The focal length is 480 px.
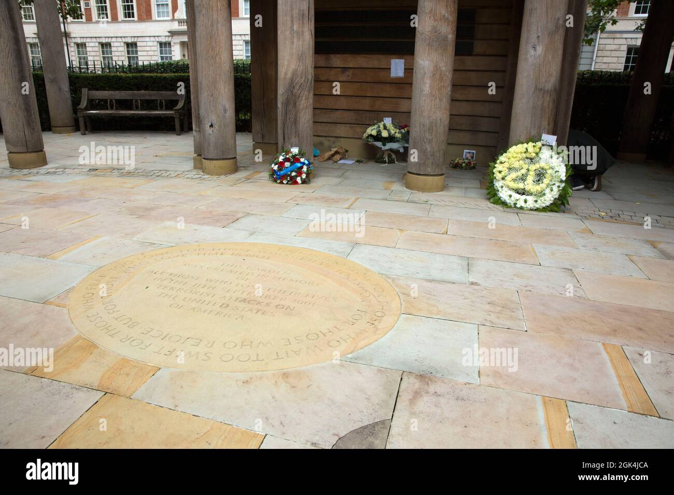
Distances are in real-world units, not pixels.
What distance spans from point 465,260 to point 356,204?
7.43 ft

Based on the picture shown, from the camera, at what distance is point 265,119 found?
10.2 metres

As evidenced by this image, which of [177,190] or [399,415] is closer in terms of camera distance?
[399,415]

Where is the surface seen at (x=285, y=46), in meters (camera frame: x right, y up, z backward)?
(-0.79, 3.10, -7.32)

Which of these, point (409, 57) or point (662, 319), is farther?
point (409, 57)

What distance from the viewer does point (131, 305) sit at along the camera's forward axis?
3.41 metres

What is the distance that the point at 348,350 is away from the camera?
2938 mm

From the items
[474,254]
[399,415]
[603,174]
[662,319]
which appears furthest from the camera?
[603,174]

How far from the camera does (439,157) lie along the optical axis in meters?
7.11

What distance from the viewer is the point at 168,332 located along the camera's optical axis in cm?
307

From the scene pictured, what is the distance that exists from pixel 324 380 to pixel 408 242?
2.67m

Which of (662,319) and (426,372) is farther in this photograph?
(662,319)

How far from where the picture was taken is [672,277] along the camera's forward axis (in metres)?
4.30

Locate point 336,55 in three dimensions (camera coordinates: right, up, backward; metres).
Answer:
(-0.01, 3.97, -9.84)

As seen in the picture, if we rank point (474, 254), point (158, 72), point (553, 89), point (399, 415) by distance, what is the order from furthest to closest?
point (158, 72), point (553, 89), point (474, 254), point (399, 415)

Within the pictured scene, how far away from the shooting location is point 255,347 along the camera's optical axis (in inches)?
115

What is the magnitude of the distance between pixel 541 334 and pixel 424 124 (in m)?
4.43

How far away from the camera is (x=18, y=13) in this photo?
24.9ft

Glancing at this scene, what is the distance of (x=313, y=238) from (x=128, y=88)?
40.2ft

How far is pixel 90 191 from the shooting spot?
22.8ft

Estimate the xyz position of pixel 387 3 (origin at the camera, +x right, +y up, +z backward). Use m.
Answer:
(0.97, 4.75, -9.24)

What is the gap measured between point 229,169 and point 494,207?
175 inches
